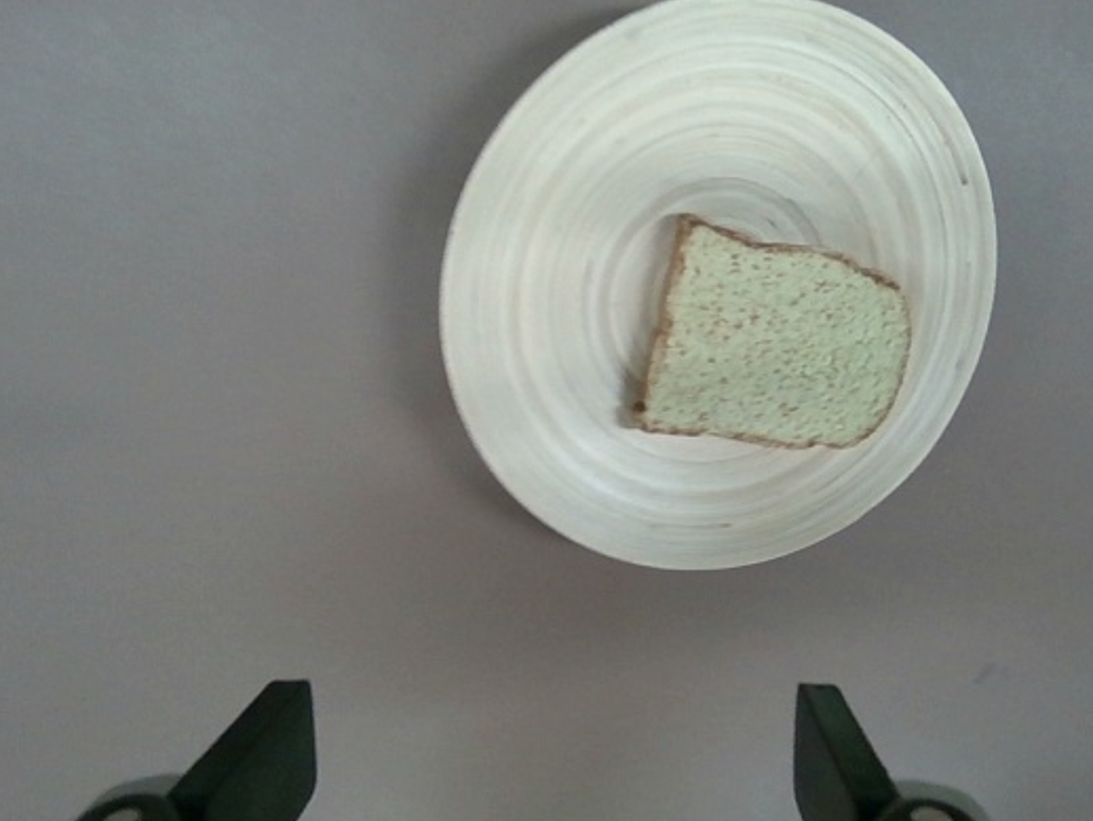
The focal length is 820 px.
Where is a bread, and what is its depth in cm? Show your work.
Position in the image: (777, 338)
Endpoints: (659, 321), (902, 383)
Span in the image = √((902 - 659)² + (383 - 321)²) = 251 px
True span ≈ 14.4 cm
Depth = focal length × true span / span in the image = 820 × 14.4 / 251 = 47.0 cm
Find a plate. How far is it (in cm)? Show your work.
Position in the image: (558, 328)
Endpoints: (597, 552), (839, 8)
Span in the image = √((839 - 597)² + (552 - 8)²) = 595 px
True span ≈ 30.6 cm
Depth = focal length × true span / span in the image = 820 × 30.6 / 595 = 42.2 cm
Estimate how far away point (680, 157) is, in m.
0.42
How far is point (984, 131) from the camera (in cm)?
47.0
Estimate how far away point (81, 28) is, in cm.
36.3
